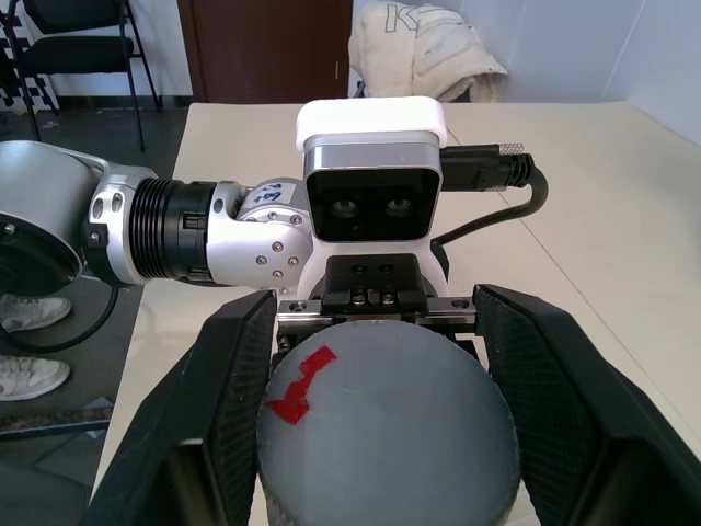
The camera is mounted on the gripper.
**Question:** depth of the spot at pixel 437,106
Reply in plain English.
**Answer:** Along the camera's viewing axis, the spot at pixel 437,106 is 129mm out.

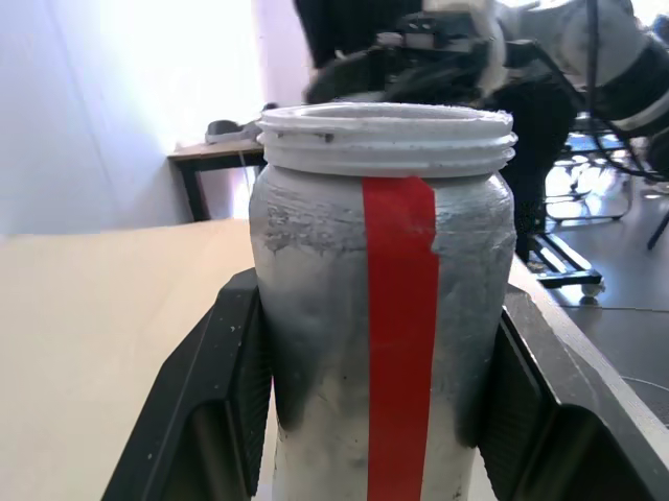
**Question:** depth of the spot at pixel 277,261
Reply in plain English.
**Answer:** Along the camera's viewing axis, the spot at pixel 277,261 is 65mm out.

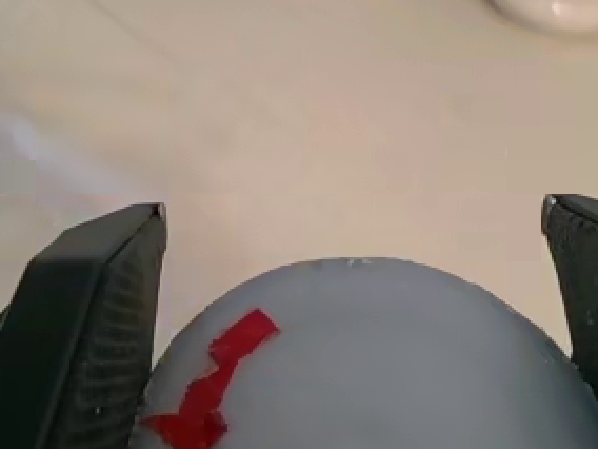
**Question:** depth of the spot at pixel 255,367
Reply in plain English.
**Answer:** Along the camera's viewing axis, the spot at pixel 255,367 is 84mm out.

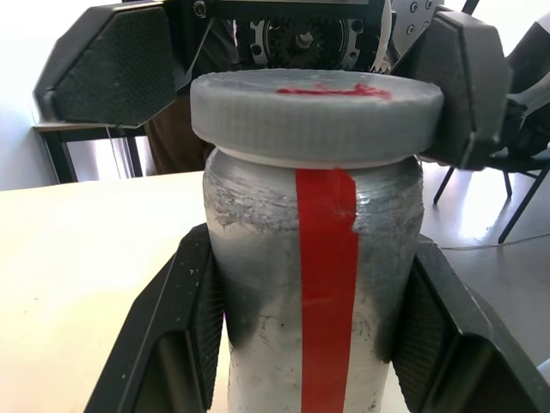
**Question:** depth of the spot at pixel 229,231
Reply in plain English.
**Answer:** Along the camera's viewing axis, the spot at pixel 229,231 is 64mm out.

